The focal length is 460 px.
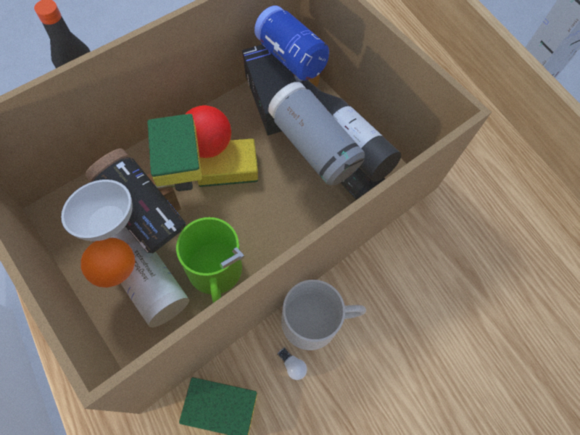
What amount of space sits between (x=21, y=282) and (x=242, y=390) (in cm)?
31.5

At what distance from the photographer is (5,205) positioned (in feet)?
2.157

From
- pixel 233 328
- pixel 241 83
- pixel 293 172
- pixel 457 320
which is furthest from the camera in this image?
pixel 241 83

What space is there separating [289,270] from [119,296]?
306 mm

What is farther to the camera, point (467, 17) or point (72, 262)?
point (467, 17)

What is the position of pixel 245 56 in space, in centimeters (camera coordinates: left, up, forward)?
(7.3, 26.3, 75.6)

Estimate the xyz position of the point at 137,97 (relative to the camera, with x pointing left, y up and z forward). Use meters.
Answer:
(0.244, 0.192, 0.743)

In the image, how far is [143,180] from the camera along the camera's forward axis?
0.642 meters

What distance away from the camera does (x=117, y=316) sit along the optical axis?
2.308 feet

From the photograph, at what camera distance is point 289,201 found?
79.7 cm

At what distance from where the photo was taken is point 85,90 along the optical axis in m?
0.666

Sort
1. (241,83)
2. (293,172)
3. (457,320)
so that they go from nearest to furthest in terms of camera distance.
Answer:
(457,320) → (293,172) → (241,83)

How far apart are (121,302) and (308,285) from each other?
0.289 m

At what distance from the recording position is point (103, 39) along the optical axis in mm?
1861

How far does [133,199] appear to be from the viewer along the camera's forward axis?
62.7cm

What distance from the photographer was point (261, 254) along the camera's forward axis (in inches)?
29.72

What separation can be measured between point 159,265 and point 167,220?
8.3 centimetres

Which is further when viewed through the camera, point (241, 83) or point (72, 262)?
point (241, 83)

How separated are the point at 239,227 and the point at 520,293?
1.541 feet

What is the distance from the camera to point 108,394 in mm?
467

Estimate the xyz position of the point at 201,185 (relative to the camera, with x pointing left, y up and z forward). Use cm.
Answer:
(15.2, 5.5, 79.5)

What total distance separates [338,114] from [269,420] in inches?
18.40
